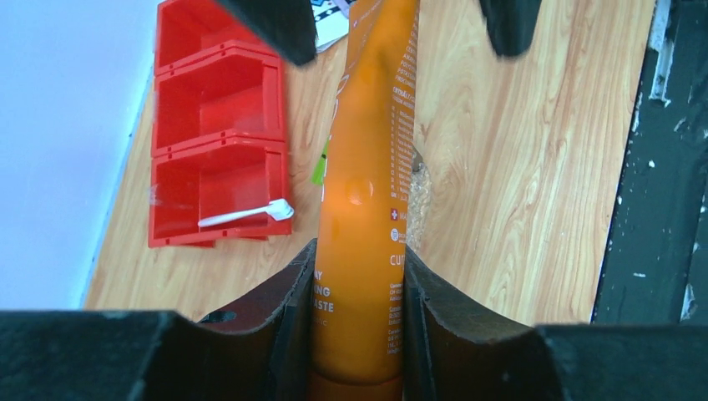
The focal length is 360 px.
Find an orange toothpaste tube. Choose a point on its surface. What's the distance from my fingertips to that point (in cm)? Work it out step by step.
Where the fingertips would meet: pixel (357, 246), depth ≈ 14.9 cm
Orange toothpaste tube: pixel (357, 287), depth ≈ 9.4 cm
Ahead = object depth - fingertip depth = 9.4 - 14.9 = -5.5 cm
Right of the fingertips ≈ 0.1 cm
Down from the fingertips ≈ 0.4 cm
Total distance = sqrt(ahead^2 + right^2 + down^2) = sqrt((-5.5)^2 + 0.1^2 + 0.4^2) = 5.5 cm
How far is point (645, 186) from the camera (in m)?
0.338
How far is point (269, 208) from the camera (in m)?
0.428
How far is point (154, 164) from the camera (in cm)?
47.7
